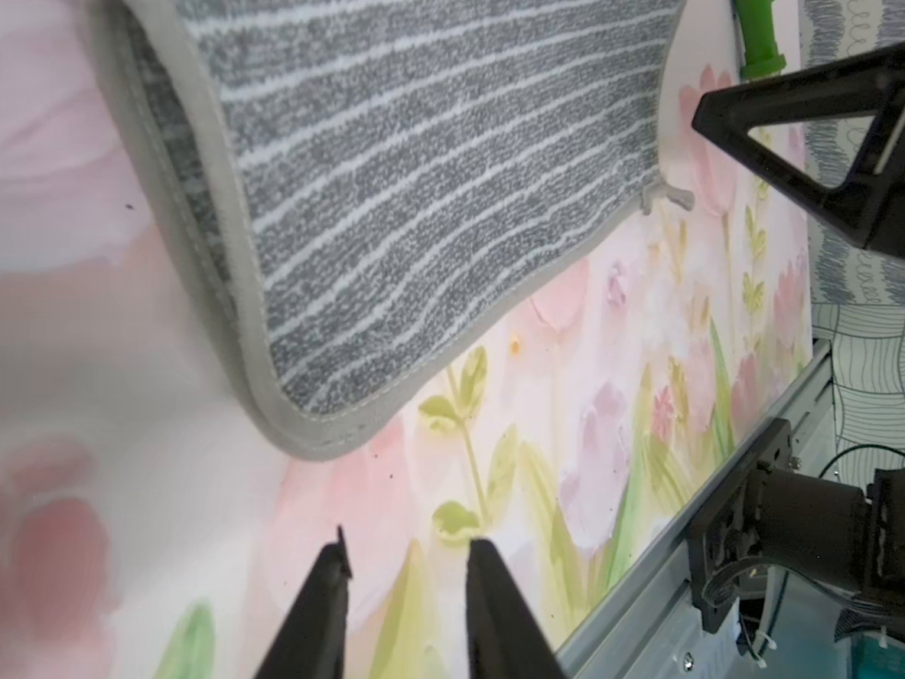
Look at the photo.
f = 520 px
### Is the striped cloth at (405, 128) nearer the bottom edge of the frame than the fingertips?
No.

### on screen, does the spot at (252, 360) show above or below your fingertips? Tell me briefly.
In the image, the spot at (252, 360) is above the fingertips.

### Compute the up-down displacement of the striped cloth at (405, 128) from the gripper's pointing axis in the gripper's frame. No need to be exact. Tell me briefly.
About 6 cm up.

